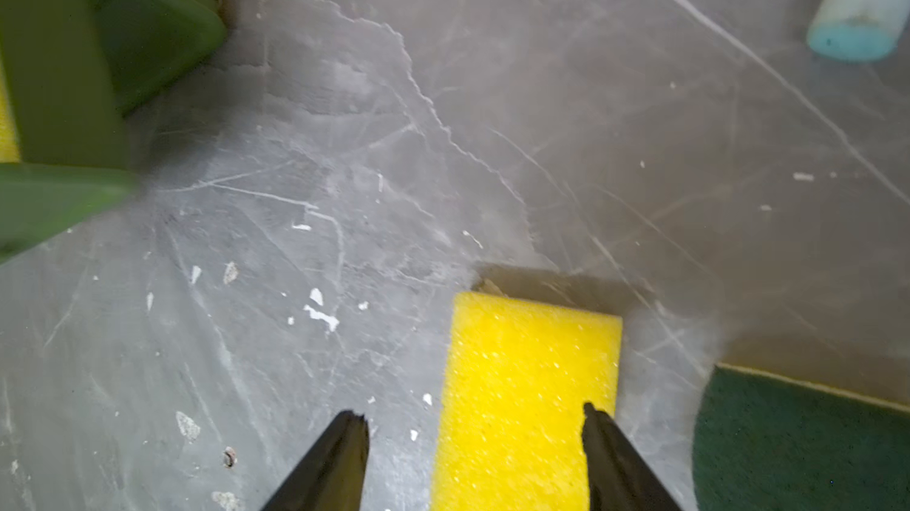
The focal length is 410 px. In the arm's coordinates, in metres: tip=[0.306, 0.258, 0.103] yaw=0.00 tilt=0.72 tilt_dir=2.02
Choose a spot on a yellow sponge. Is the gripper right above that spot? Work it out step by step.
Yellow sponge: at (533, 355)
Where the gripper would land: (532, 368)
Error right in the picture: about 0.001 m
Error up in the picture: about 0.005 m
Picture right, in the arm's axes = (cos(yaw), sin(yaw)) = (cos(0.00), sin(0.00)) = (1.000, 0.000)
Picture up, in the arm's axes = (-sin(yaw), cos(yaw)) = (0.000, 1.000)
Move = error right * picture right + error up * picture up = 0.001 * (1.000, 0.000) + 0.005 * (0.000, 1.000) = (0.001, 0.005) m
Target = tip + move = (0.306, 0.258) + (0.001, 0.005) = (0.307, 0.263) m
Distance to move = sqrt(0.001^2 + 0.005^2) = 0.005 m
Lined up (within 0.02 m)? 0.005 < 0.02, so yes
